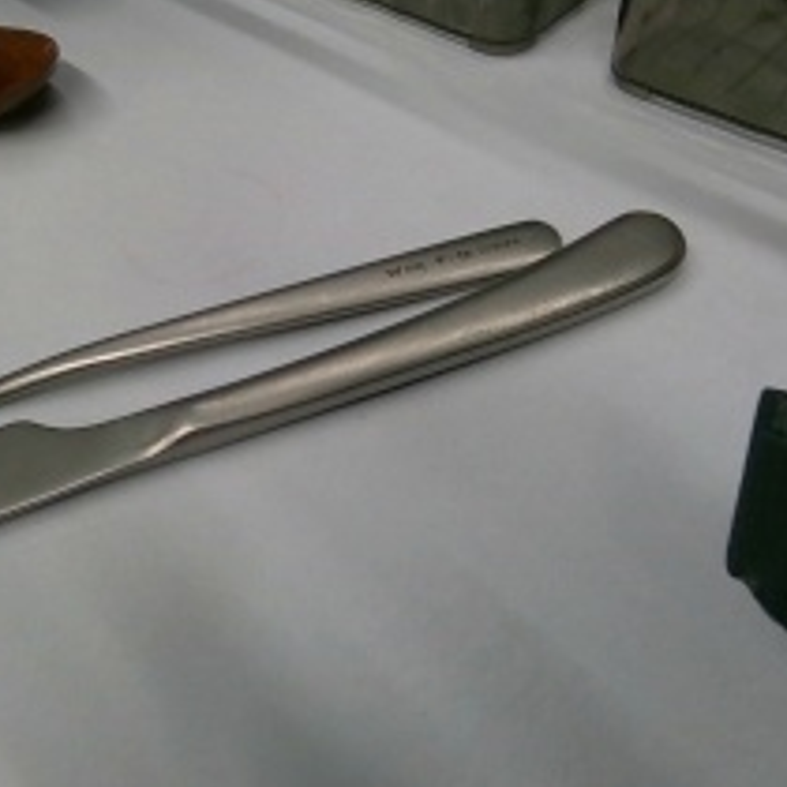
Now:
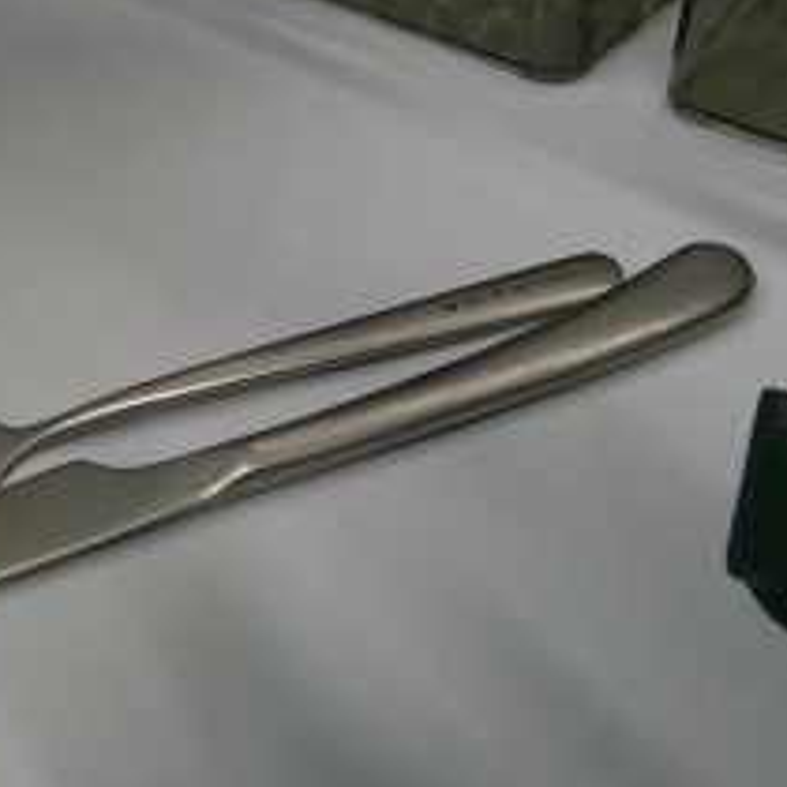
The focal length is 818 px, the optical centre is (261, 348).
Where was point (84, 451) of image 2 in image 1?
[25, 413]
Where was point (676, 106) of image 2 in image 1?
[618, 80]
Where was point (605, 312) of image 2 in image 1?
[542, 278]
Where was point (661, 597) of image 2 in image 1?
[587, 551]
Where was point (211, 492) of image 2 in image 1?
[154, 451]
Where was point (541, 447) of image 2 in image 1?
[478, 408]
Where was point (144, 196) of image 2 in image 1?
[92, 160]
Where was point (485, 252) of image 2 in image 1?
[429, 220]
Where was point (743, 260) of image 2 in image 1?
[676, 229]
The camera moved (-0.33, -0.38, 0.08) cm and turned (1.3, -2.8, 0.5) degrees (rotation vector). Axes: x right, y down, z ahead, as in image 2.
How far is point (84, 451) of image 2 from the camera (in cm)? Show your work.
Same point in image 1: (25, 413)
Lens distortion: small
Without the rotation = (25, 413) rotated by (-1.3, 2.8, -0.5) degrees = (68, 433)
Parallax in y = 433 − 451 = -18 px
Pixels from centre = 433 − 348 = 85 px
Depth = (focal length × move down − pixels from centre × move ahead) / parallax = (818 × (-0.38) − 85 × 0.08) / (-18) = (-310.84 − 6.8) / (-18) = -317.64 / (-18) = 17.6 cm
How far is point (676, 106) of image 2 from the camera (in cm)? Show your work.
Same point in image 1: (618, 80)
Lens distortion: small
Without the rotation = (618, 80) rotated by (-1.3, 2.8, -0.5) degrees = (662, 91)
Parallax in y = 91 − 106 = -15 px
Pixels from centre = 91 − 348 = -257 px
Depth = (focal length × move down − pixels from centre × move ahead) / parallax = (818 × (-0.38) − (-257) × 0.08) / (-15) = (-310.84 − (-20.56)) / (-15) = -290.28 / (-15) = 19.4 cm
